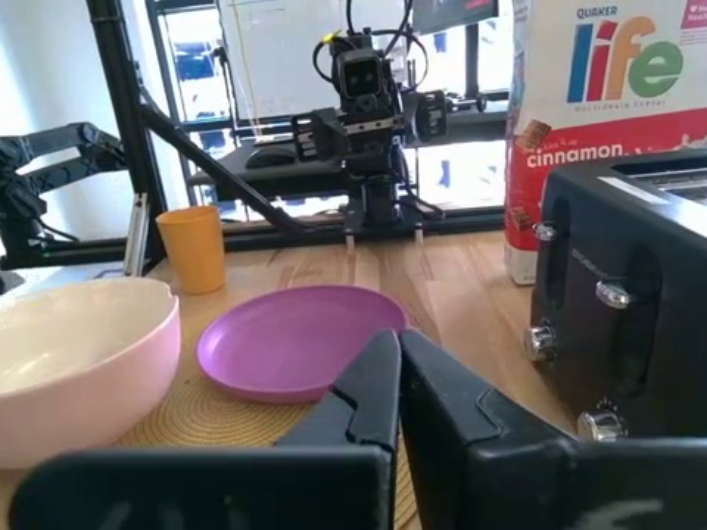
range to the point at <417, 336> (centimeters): 10
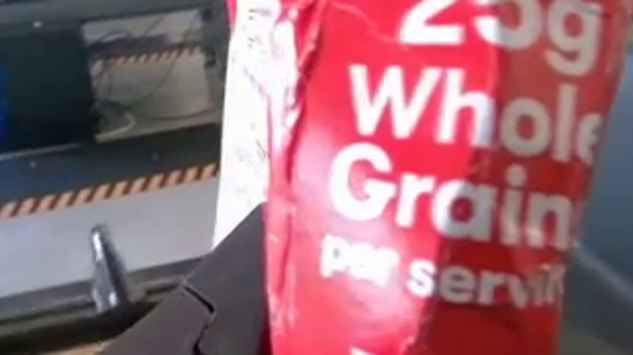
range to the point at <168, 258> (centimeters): 197
